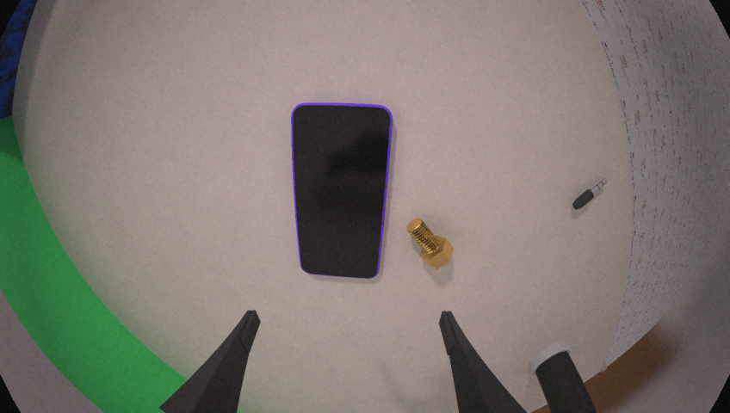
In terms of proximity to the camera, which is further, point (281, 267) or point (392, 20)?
point (281, 267)

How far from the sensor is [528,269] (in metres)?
0.240

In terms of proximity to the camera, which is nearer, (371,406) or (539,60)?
(539,60)

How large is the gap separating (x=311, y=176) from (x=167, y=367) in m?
0.709

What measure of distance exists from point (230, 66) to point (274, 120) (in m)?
0.065

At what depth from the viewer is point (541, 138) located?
180mm

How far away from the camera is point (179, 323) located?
1.042 feet

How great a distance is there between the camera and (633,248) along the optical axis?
100.5 centimetres

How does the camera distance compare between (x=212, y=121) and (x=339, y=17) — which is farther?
(x=212, y=121)

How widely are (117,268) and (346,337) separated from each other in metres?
0.423

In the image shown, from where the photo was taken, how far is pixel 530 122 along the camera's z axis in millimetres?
175

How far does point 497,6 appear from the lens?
0.446 ft

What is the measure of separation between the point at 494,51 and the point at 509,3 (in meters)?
0.051

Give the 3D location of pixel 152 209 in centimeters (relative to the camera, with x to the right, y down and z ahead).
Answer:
(-25.5, 0.4, 22.5)

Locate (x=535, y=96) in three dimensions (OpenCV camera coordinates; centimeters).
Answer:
(14.6, -9.4, 16.5)

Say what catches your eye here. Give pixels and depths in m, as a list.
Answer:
- plug (588, 195): 0.189 m
- bolt (430, 244): 0.206 m
- phone (340, 186): 0.198 m

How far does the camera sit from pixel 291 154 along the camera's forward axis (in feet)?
0.644

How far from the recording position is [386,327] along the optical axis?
279mm
